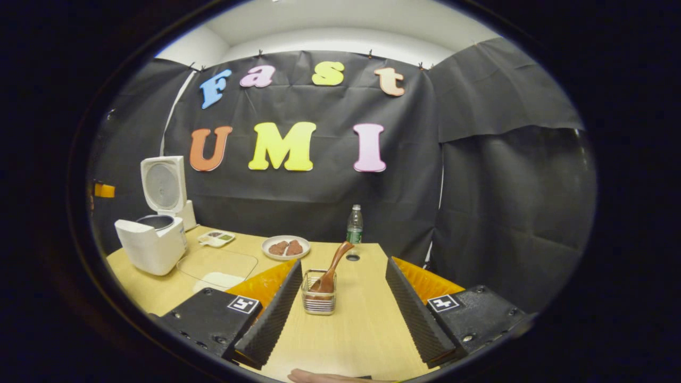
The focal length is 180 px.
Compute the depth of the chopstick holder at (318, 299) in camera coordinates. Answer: ~294 mm
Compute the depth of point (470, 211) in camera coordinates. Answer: ~644 mm
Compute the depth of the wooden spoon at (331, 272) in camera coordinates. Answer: ~351 mm
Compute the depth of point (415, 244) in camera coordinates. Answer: ~908 mm
